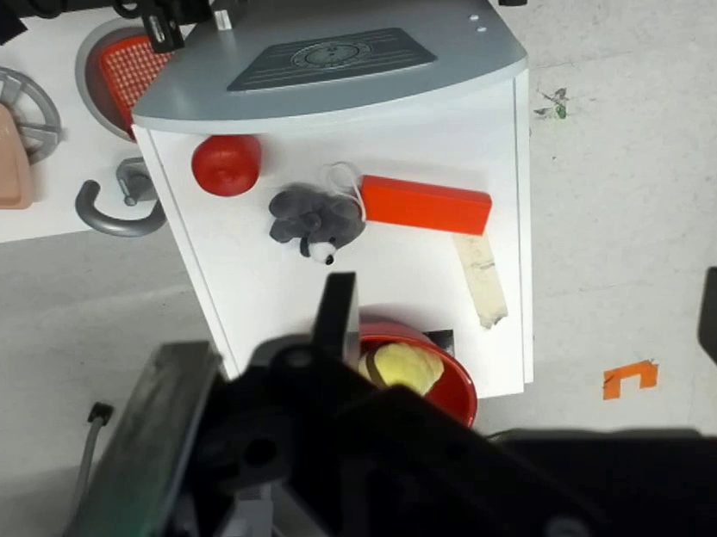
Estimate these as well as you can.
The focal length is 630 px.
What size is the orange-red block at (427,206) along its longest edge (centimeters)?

8.8 cm

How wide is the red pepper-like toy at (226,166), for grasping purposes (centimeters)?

4.0 cm

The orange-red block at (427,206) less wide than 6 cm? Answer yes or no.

Yes

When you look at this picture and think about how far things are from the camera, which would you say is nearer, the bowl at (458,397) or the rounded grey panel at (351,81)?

The rounded grey panel

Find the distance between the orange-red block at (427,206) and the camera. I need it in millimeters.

433 mm

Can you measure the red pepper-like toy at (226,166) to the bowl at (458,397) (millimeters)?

253 mm

